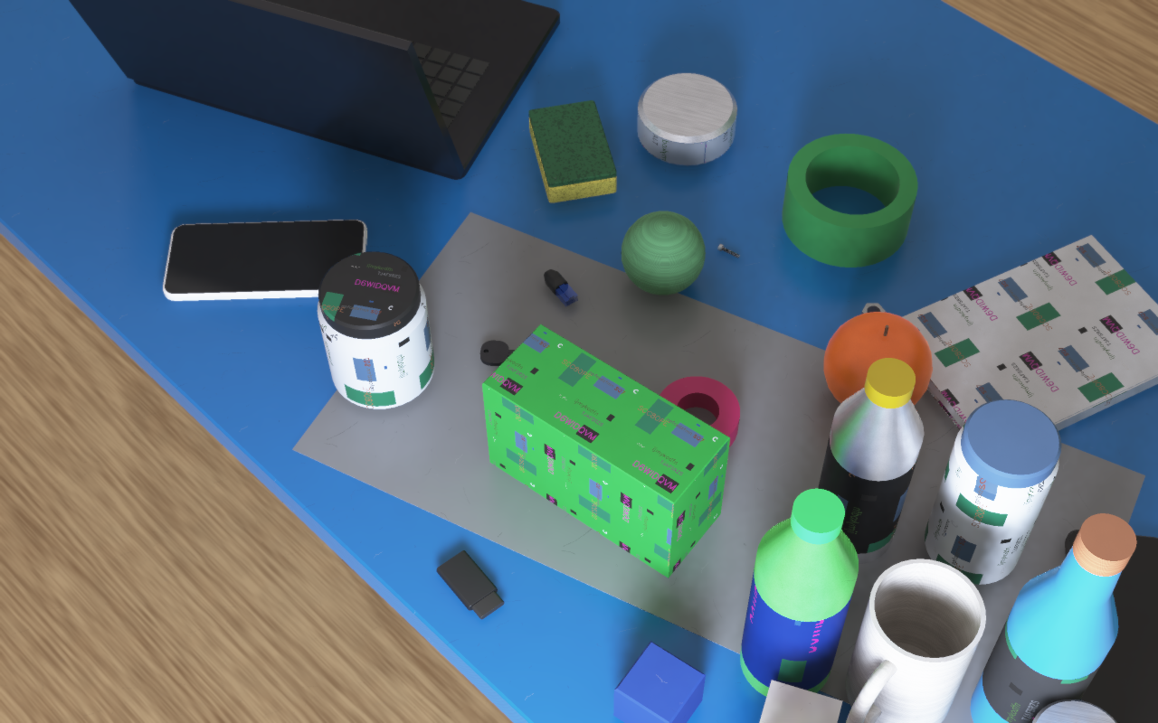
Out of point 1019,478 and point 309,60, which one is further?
point 309,60

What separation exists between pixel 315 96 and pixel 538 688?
20.71 inches

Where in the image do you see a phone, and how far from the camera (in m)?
[257, 258], 1.262 m

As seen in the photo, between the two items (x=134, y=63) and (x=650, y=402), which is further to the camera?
(x=134, y=63)

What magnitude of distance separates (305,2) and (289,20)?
0.304m

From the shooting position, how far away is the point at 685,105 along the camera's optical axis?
132.5 cm

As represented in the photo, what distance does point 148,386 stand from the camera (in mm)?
2359

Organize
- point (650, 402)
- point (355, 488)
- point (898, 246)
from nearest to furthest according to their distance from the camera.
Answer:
point (650, 402) < point (355, 488) < point (898, 246)

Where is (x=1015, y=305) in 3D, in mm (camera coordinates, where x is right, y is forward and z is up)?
(343, 1218, 44)

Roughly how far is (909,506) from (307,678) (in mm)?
1164

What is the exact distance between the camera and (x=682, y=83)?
1341 millimetres

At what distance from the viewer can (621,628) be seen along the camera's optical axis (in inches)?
42.13

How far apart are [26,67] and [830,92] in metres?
0.728

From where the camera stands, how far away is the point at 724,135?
1313 mm

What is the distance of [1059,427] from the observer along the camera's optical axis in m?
1.161

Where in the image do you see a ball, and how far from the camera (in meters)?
(663, 252), 1.195 meters

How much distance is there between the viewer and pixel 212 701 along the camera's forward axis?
2.051m

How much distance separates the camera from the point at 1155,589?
107.5 cm

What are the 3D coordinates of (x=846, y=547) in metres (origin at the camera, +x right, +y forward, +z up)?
(0.159, 0.925, -0.111)
